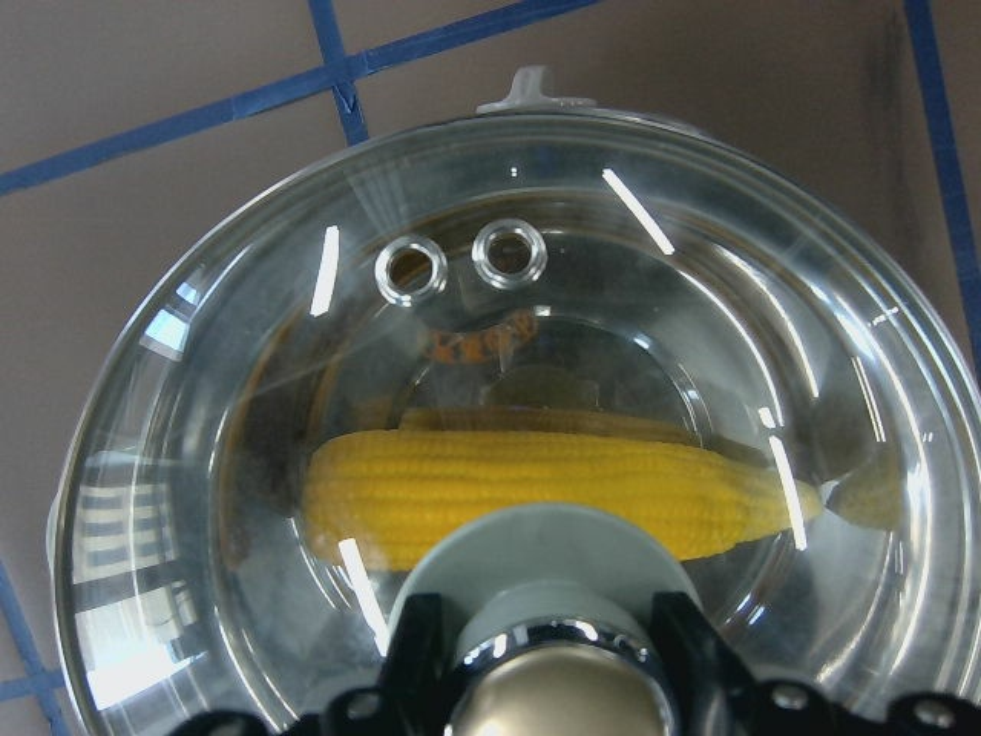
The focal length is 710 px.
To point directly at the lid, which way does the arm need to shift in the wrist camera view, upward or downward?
up

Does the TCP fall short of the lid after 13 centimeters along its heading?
no

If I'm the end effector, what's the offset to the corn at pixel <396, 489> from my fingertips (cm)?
left: 4.4, then up: 1.3, then forward: 7.0

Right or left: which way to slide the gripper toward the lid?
right

